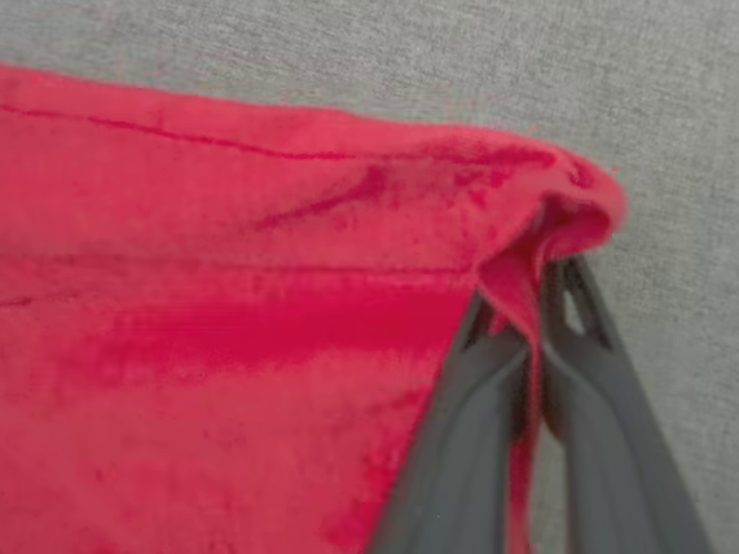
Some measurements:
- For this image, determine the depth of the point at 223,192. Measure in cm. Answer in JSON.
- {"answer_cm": 17.3}
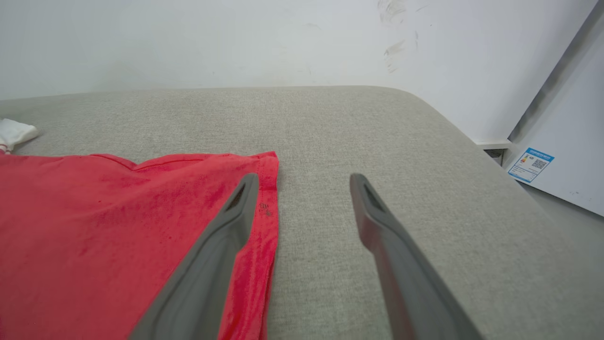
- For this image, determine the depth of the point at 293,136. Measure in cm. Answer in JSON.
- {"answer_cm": 27.0}
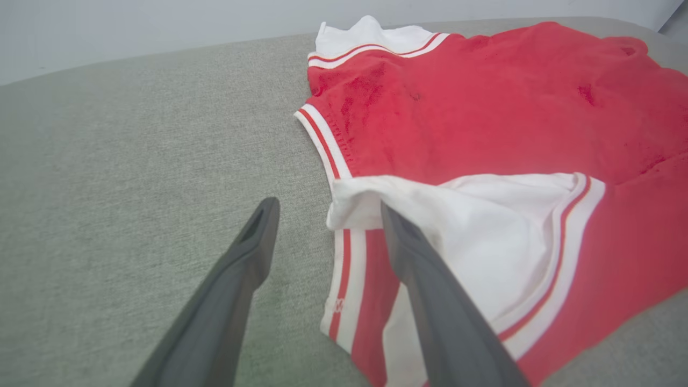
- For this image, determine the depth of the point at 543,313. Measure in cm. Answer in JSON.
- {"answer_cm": 10.8}
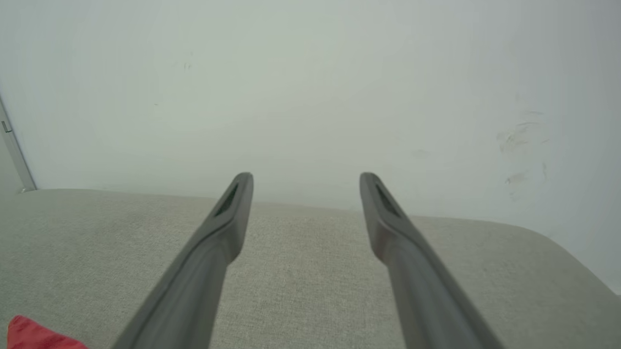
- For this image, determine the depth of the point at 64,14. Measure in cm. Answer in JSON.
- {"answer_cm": 61.2}
